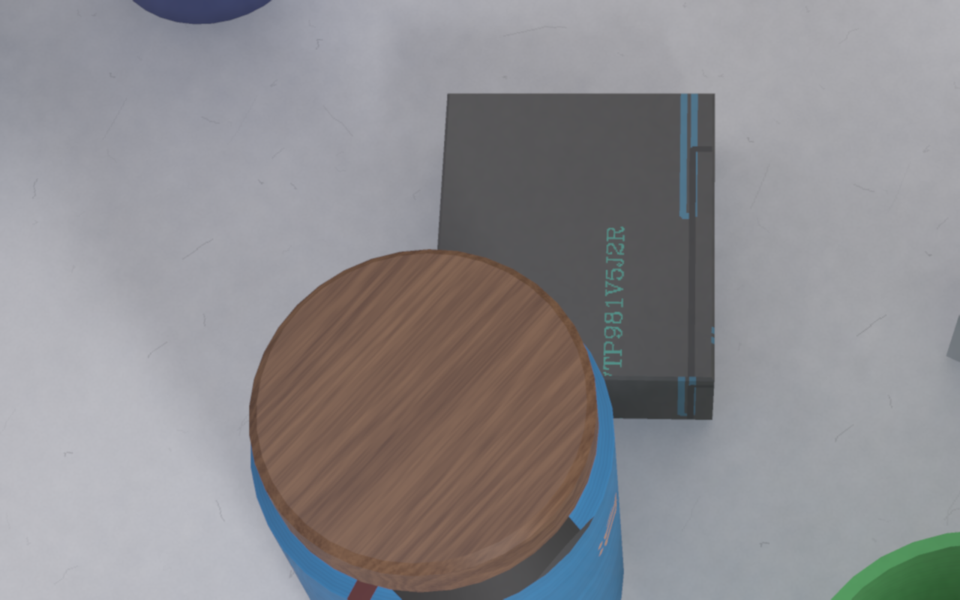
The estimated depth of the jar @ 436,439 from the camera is 40.6 cm.
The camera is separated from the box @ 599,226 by 52.6 cm.
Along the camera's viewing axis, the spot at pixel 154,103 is 58.7 cm out.
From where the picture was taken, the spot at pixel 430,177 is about 56.9 cm away.
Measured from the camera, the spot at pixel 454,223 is 53.0 cm away.
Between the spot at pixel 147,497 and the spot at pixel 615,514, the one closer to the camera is the spot at pixel 615,514.
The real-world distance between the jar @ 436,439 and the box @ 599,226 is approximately 13.5 cm.
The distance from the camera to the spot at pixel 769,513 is 52.0 cm.
